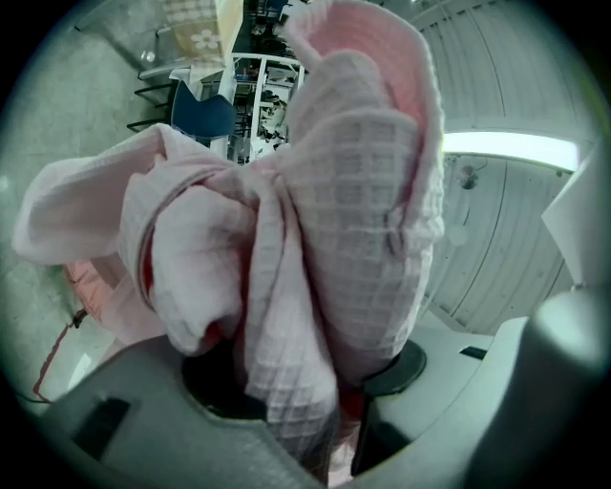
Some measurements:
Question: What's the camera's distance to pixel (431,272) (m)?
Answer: 1.26

